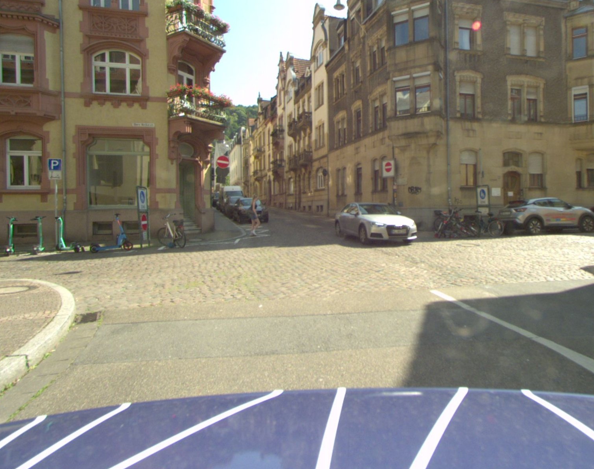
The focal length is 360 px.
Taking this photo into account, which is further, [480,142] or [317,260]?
[480,142]

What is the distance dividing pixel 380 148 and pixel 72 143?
14.0 meters

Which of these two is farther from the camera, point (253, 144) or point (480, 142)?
point (253, 144)

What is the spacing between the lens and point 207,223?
16814 millimetres

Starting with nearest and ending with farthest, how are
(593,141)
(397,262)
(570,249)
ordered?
1. (397,262)
2. (570,249)
3. (593,141)

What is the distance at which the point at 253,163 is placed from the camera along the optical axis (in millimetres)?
64613

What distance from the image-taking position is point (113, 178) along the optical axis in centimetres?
2091

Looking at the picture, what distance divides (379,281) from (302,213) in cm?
2446

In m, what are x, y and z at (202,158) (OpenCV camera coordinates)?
(-4.08, -3.42, 16.61)

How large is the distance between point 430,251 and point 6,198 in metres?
15.4

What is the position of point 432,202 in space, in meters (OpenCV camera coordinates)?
(6.61, -1.55, 16.48)

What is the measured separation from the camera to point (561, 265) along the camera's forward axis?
8170 millimetres

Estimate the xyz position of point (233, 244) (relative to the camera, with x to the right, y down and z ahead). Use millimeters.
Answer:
(-2364, 350, 14684)

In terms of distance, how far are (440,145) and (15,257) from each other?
17.0 meters

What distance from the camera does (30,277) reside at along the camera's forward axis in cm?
929

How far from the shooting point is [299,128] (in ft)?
107

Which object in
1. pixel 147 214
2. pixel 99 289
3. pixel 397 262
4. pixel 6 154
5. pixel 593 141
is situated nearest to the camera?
pixel 99 289

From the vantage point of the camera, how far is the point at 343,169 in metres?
24.8

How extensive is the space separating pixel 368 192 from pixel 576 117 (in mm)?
14098

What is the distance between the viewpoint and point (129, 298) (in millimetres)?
6898

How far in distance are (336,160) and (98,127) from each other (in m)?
15.3

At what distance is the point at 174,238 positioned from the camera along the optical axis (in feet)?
42.5

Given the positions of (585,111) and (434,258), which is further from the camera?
(585,111)
